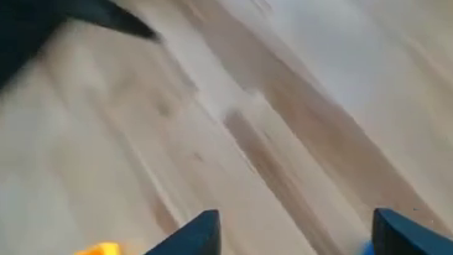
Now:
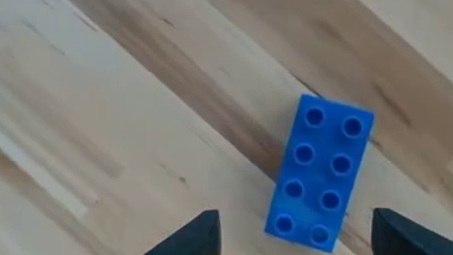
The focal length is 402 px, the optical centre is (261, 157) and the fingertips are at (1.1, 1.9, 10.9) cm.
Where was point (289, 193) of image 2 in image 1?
out of view
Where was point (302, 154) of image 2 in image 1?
out of view
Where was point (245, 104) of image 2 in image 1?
[333, 235]
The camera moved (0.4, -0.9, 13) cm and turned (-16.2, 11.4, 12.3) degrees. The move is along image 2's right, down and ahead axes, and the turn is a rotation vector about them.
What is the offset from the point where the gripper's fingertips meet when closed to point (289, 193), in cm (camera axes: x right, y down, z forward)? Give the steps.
In image 1: out of view, so can't triangulate
Estimated depth ≈ 17.4 cm
Right of the camera = (x − centre x) × depth / focal length = (289 − 261) × 17.4 / 402 = 1.2 cm
Down from the camera = (y − centre y) × depth / focal length = (193 − 157) × 17.4 / 402 = 1.6 cm
Offset = (right, down, depth) − fingertips = (1.2, 1.6, 17.4) − (1.1, 1.9, 10.9) = (0.1, -0.3, 6.5) cm
Between the fingers? no
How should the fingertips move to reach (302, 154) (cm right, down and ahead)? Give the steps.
In image 1: out of view, so can't triangulate
Estimated depth ≈ 17.0 cm
Right of the camera = (x − centre x) × depth / focal length = (302 − 261) × 17.0 / 402 = 1.7 cm
Down from the camera = (y − centre y) × depth / focal length = (154 − 157) × 17.0 / 402 = -0.1 cm
Offset = (right, down, depth) − fingertips = (1.7, -0.1, 17.0) − (1.1, 1.9, 10.9) = (0.6, -2.0, 6.1) cm
Between the fingers? no
